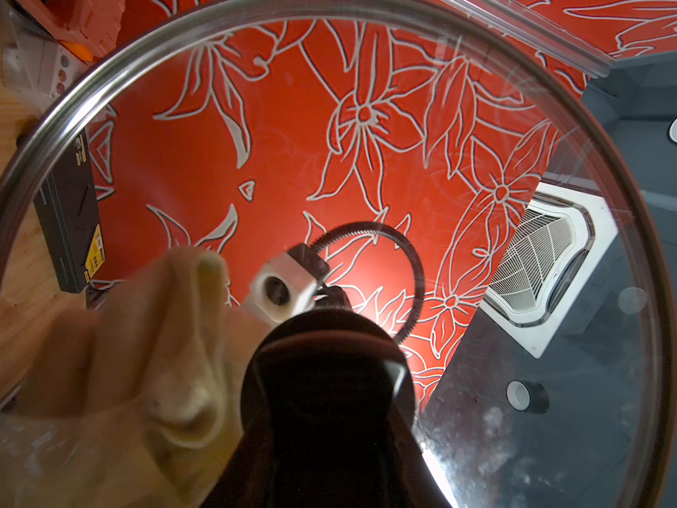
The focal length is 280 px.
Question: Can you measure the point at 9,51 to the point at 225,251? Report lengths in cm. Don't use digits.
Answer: Forty-one centimetres.

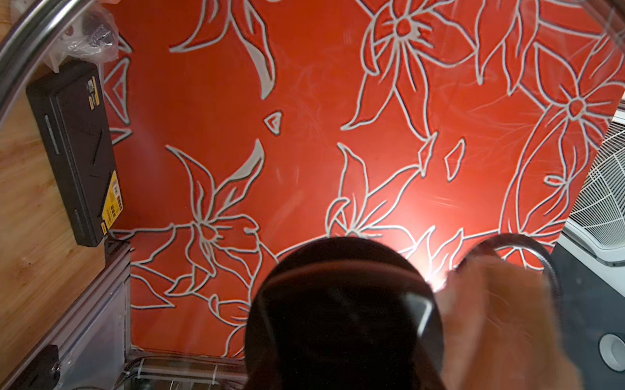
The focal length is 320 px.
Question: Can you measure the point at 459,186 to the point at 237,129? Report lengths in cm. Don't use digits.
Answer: Forty-six centimetres.

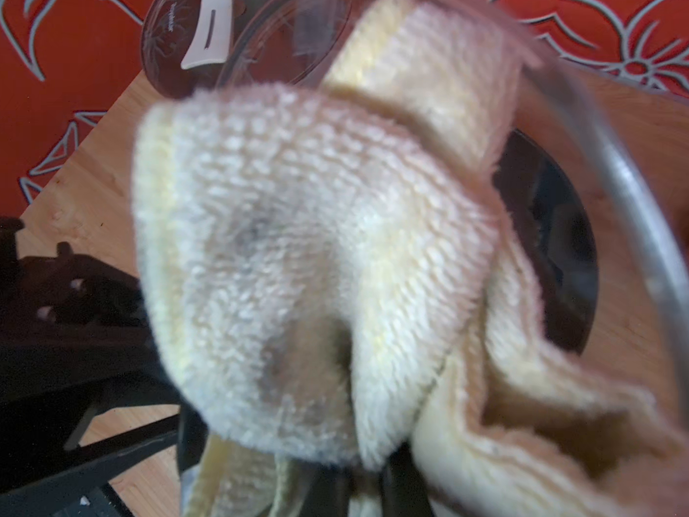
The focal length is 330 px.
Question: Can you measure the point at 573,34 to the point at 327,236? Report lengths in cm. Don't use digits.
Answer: Fifty-two centimetres.

